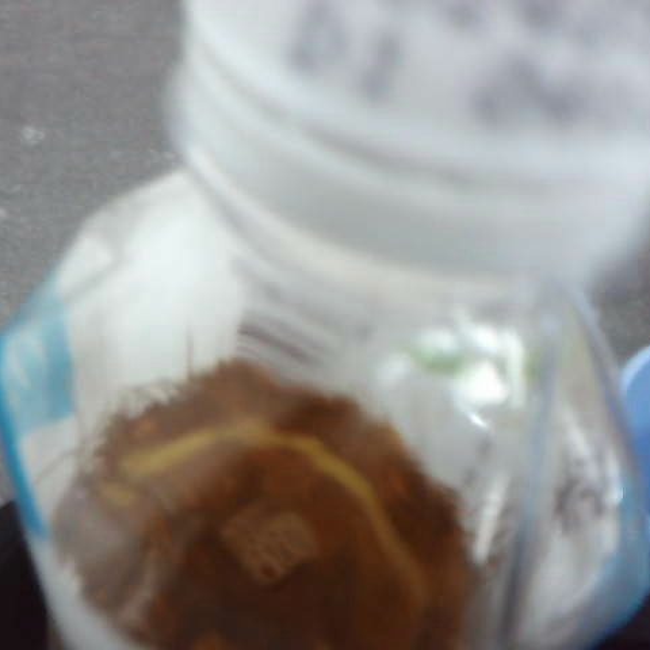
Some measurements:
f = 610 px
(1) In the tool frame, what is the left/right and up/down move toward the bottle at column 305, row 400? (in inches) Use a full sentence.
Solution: Move the gripper 1.1 in to the right and 2.8 in down.
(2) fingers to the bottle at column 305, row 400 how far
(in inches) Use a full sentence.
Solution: The gap from the gripper tips to the bottle at column 305, row 400 is around 7.3 in.
